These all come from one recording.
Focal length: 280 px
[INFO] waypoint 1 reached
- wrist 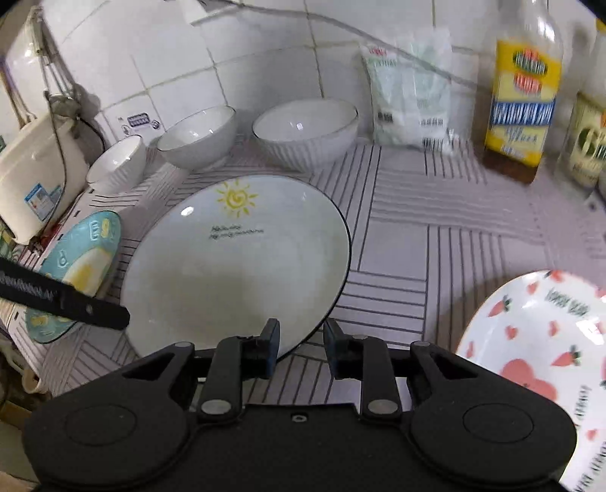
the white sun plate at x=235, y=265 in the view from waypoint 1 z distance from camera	238 millimetres.
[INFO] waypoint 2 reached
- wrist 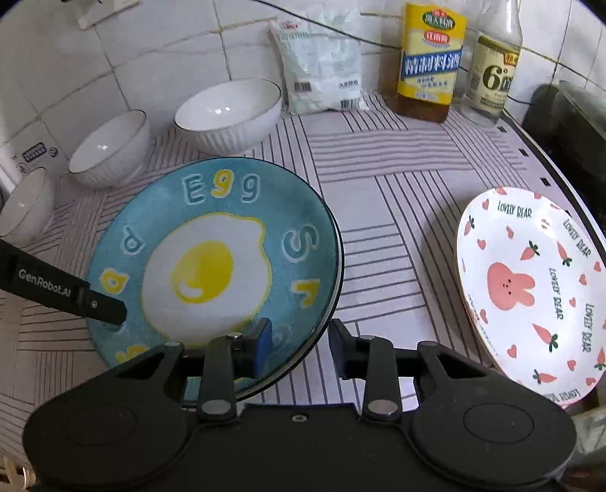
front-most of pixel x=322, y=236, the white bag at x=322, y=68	Pixel x=322, y=236.
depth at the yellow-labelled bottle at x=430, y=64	240 millimetres.
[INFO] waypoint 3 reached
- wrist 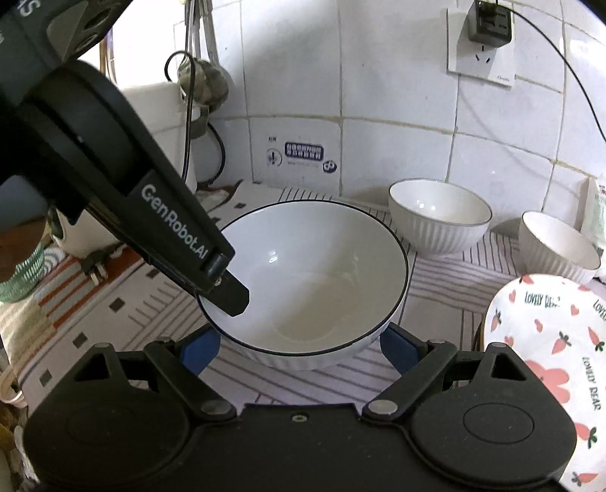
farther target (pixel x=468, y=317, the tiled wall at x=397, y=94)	The tiled wall at x=397, y=94.
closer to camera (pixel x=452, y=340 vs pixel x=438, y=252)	Pixel x=452, y=340.
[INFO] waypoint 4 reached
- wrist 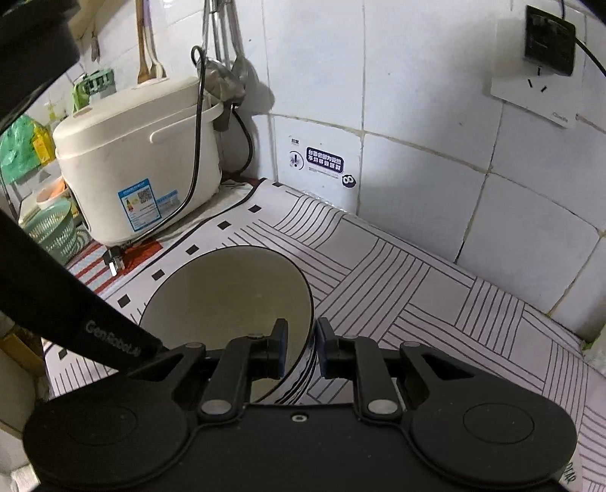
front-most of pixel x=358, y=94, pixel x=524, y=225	Pixel x=524, y=225.
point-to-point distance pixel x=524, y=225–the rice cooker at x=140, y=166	467 millimetres.
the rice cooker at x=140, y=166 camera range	305 millimetres.
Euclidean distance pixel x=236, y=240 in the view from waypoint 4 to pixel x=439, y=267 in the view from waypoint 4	271 millimetres.
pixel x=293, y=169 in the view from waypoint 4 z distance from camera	470 millimetres.
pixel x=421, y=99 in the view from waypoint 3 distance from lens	279 millimetres.
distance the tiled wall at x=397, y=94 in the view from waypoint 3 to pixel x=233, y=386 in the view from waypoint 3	353 millimetres.
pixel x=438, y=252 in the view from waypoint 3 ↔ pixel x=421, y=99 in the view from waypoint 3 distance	189 millimetres.
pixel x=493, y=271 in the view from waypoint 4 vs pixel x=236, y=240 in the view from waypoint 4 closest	Pixel x=493, y=271 in the view from waypoint 4.
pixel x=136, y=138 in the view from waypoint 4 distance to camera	280 millimetres.
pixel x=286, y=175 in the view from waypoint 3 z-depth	425 millimetres.
